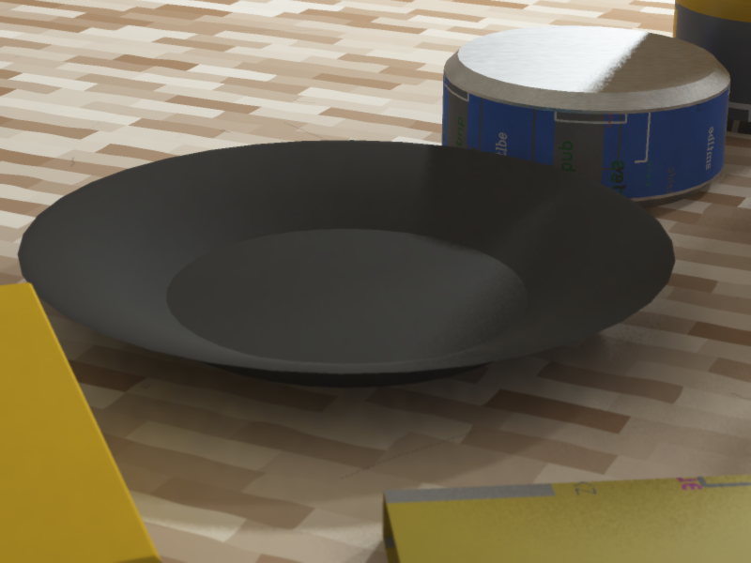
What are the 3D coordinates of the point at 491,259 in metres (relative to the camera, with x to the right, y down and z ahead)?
(0.030, -0.006, 0.470)

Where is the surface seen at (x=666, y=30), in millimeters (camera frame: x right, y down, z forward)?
(115, -99, 716)

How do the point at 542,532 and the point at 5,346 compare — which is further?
the point at 5,346

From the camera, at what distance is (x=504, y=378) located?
41.2 cm

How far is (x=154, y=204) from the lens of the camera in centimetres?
48.1

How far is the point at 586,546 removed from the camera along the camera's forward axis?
1.054 ft

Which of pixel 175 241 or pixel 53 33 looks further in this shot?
pixel 53 33

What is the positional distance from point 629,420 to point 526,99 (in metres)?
0.142

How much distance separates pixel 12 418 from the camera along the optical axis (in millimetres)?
320

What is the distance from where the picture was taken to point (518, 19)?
731 mm

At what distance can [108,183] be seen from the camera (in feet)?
1.578

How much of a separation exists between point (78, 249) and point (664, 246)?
5.65 inches

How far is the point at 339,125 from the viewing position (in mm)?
593

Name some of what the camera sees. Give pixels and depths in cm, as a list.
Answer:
- plate (346, 259): 46.9 cm

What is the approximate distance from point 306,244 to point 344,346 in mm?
67

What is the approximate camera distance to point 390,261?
469 mm

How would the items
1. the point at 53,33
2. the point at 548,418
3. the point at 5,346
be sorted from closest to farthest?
the point at 5,346, the point at 548,418, the point at 53,33

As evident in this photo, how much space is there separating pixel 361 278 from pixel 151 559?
0.619 ft
